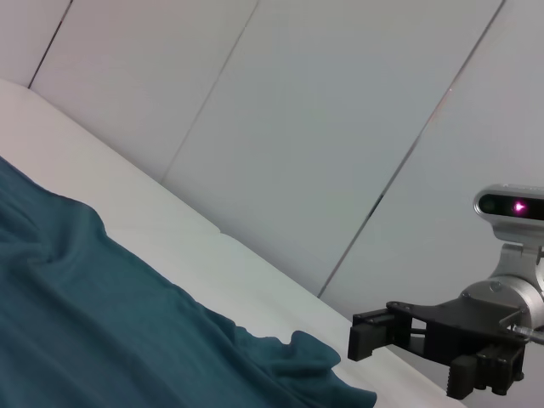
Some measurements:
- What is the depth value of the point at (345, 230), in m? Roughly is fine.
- 0.88 m, roughly.
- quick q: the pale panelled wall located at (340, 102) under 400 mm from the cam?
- No.
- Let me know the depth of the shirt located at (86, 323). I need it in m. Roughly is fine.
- Its depth is about 0.40 m.
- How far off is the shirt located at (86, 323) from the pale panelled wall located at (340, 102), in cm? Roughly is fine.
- I'd say 61 cm.
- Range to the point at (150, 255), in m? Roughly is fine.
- Maybe 0.62 m.
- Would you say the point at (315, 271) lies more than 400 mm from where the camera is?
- Yes.
